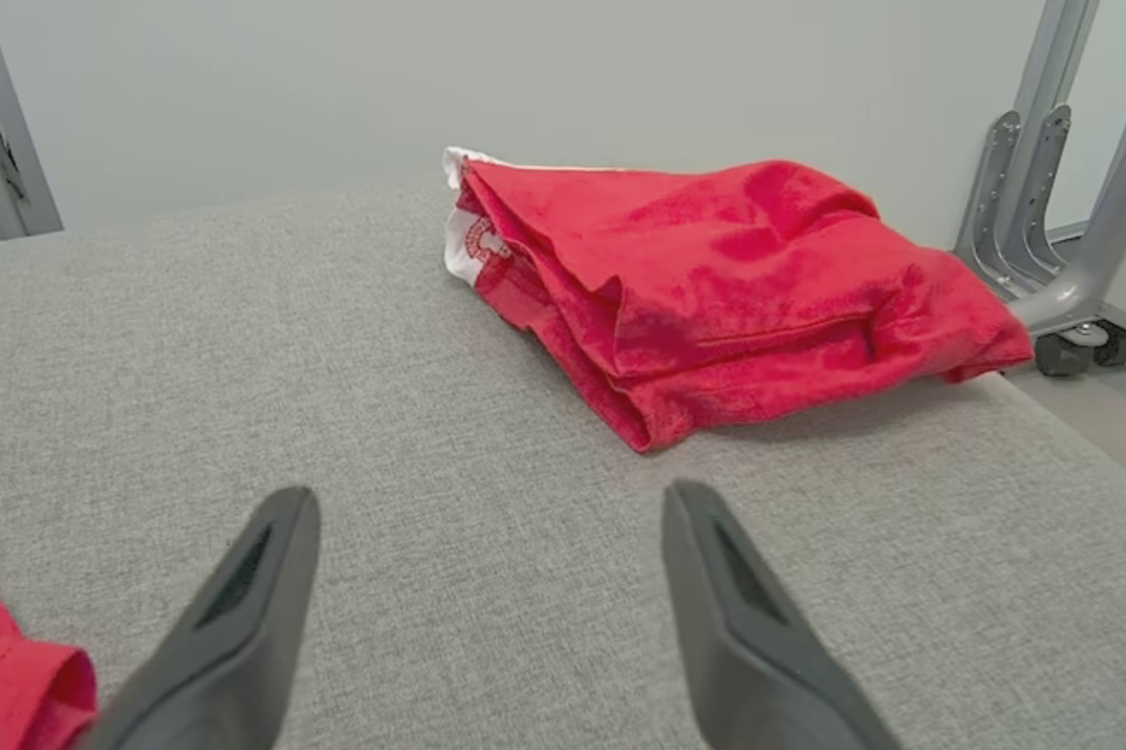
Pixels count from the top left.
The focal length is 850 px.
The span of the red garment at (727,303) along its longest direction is 7.3 inches.
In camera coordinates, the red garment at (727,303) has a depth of 10.7 inches.
